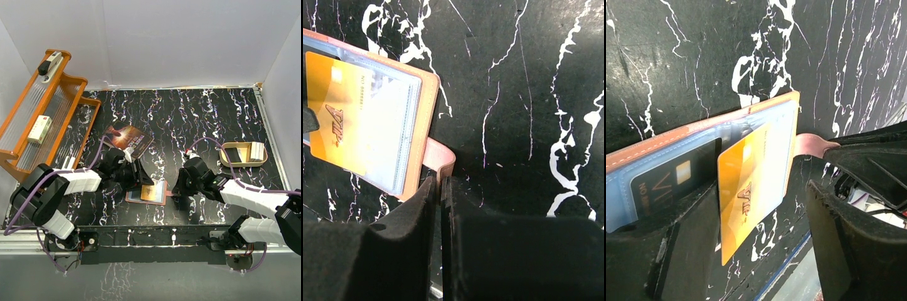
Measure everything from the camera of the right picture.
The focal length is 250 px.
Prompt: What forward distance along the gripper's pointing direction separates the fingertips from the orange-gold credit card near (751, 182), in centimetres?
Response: 0.8

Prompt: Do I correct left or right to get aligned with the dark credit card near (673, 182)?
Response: left

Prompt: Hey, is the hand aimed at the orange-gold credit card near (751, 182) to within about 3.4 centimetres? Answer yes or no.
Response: yes

